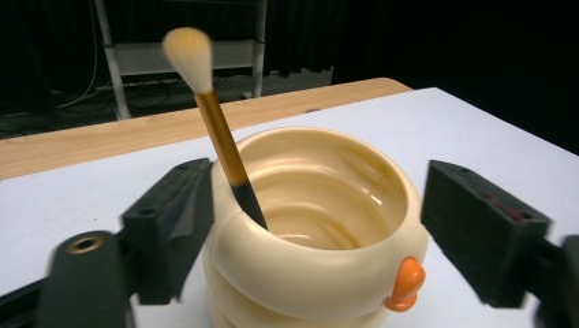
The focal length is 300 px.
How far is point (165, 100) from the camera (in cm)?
173.9
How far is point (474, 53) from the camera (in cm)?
96.1
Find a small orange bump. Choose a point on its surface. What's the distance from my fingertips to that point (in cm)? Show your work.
Where the fingertips would meet: pixel (315, 184), depth: about 11.4 cm
Small orange bump: pixel (411, 276), depth: about 10.4 cm
Ahead = object depth - fingertip depth = 10.4 - 11.4 = -1.0 cm
Right of the fingertips: about 3.3 cm
Down from the fingertips: about 3.2 cm
Total distance = sqrt(ahead^2 + right^2 + down^2) = sqrt((-1.0)^2 + 3.3^2 + 3.2^2) = 4.7 cm
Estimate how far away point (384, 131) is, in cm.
37.5
